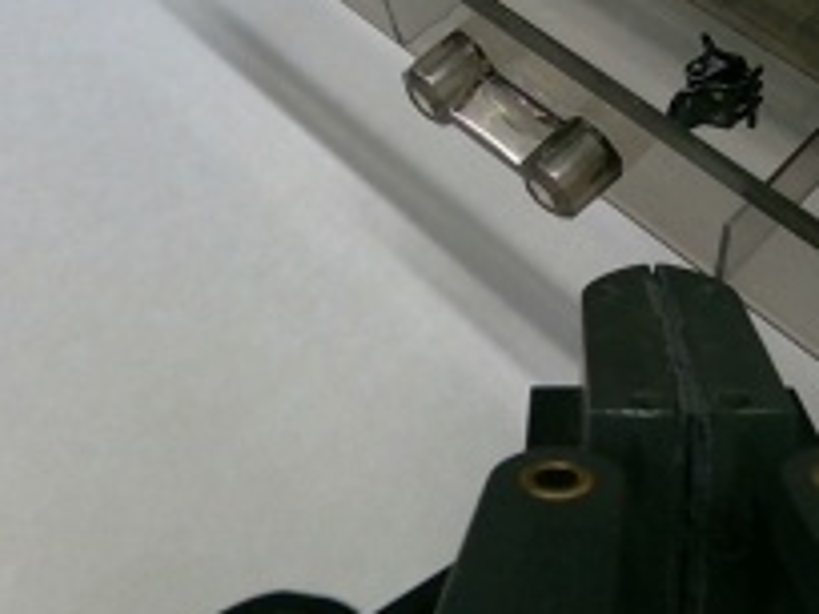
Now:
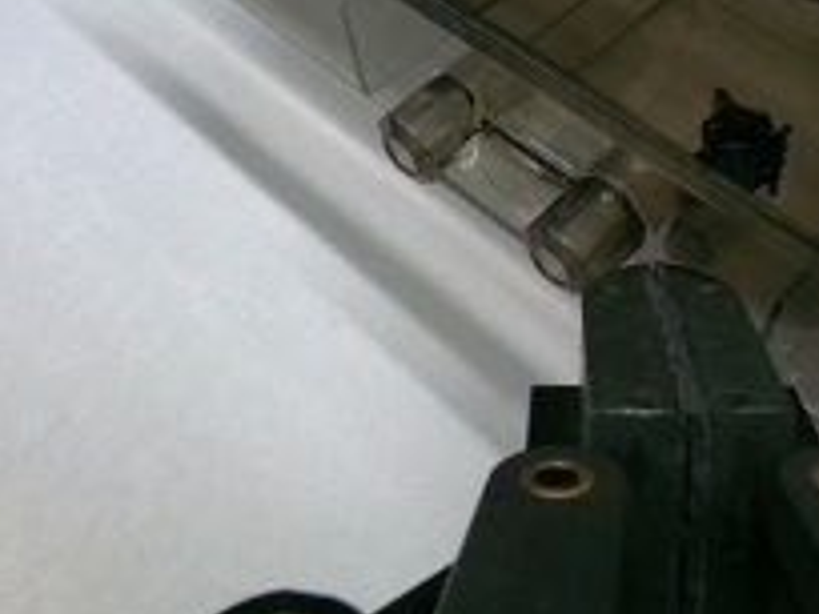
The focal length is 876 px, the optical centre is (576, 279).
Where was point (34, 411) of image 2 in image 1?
[291, 170]
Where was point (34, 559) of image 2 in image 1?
[306, 274]
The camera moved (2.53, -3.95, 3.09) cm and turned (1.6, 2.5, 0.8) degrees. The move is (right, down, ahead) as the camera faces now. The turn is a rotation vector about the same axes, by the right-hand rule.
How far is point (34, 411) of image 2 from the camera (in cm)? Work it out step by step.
Match in image 1: (291, 170)
Lens distortion: small
Corrected for the turn = (291, 170) rotated by (-1.6, -2.5, -0.8) degrees = (248, 198)
Parallax in x = 248 - 34 = 214 px
Pixels from centre = 248 - 576 = -328 px
Depth = (focal length · move right - pixels from centre · move ahead) / parallax = (876 · 2.53 - (-328) · 3.09) / 214 = (2216.28 - (-1013.52)) / 214 = 3229.8 / 214 = 15.1 cm
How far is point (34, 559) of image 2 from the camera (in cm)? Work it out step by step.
Match in image 1: (306, 274)
Lens distortion: small
Corrected for the turn = (306, 274) rotated by (-1.6, -2.5, -0.8) degrees = (264, 303)
Parallax in y = 303 - 559 = -256 px
Pixels from centre = 303 - 279 = 24 px
Depth = (focal length · move down - pixels from centre · move ahead) / parallax = (876 · (-3.95) - 24 · 3.09) / (-256) = (-3460.2 - 74.16) / (-256) = -3534.36 / (-256) = 13.8 cm
